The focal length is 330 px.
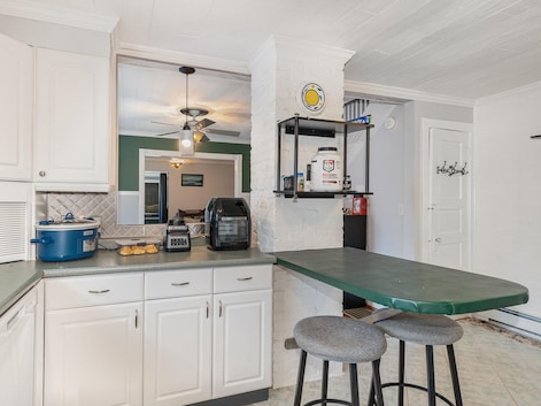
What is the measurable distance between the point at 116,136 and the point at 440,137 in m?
3.13

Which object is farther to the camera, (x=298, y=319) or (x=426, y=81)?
(x=426, y=81)

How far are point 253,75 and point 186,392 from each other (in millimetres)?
2209

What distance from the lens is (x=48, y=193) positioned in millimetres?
2042

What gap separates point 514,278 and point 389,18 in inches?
113

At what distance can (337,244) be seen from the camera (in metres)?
2.49

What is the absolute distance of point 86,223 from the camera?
1.84 metres

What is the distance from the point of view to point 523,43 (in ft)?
7.92

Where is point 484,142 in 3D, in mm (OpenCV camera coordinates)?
(2257, -649, 3695)

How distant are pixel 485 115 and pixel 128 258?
3.82m

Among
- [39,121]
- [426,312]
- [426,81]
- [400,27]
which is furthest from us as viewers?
[426,81]

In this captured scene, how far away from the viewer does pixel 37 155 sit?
1.75 m

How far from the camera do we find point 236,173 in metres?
3.44

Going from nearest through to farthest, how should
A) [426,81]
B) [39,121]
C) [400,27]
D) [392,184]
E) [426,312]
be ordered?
[426,312]
[39,121]
[400,27]
[426,81]
[392,184]

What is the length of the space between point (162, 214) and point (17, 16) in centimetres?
154

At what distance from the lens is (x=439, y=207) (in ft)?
11.6

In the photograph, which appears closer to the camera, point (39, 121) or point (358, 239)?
point (39, 121)

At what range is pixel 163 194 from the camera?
2757mm

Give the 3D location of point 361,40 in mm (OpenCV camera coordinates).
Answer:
(606, -1103, 2286)

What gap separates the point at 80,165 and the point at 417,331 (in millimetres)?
1996

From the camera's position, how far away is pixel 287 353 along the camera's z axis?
225cm

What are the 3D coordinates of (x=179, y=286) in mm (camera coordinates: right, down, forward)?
(-513, 469, 1786)
